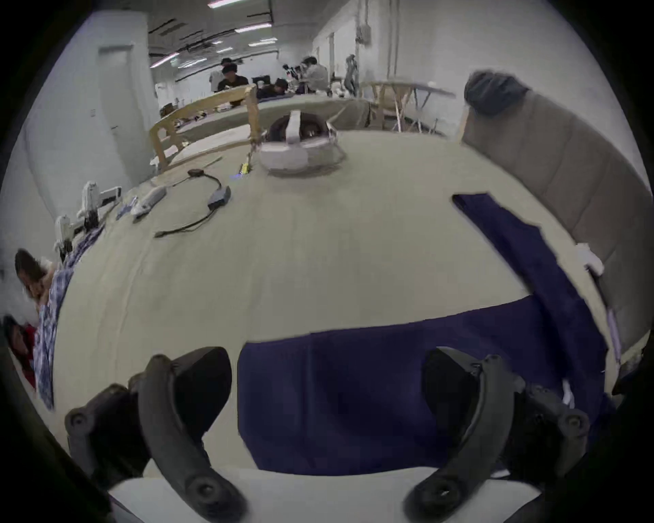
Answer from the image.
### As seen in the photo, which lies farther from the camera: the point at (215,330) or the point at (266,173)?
The point at (266,173)

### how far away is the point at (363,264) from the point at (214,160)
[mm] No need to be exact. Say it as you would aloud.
Six hundred eight millimetres

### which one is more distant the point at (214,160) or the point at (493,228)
The point at (214,160)

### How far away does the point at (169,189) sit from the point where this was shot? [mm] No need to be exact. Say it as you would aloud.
Four hundred thirty millimetres

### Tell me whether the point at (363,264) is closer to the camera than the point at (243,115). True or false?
True

